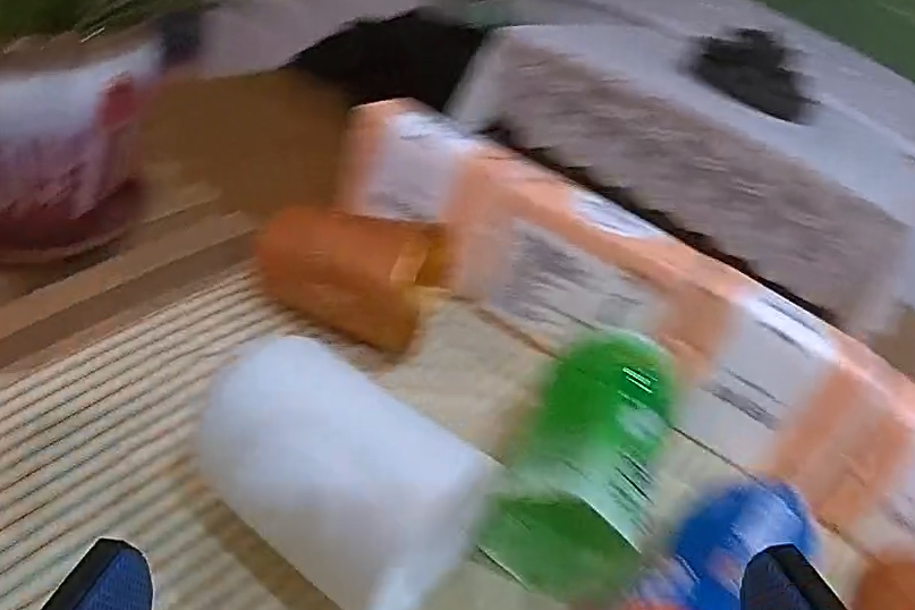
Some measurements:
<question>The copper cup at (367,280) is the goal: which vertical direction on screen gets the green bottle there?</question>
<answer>up</answer>
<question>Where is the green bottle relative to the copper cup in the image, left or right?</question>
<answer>right</answer>
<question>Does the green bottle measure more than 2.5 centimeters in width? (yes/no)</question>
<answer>yes</answer>
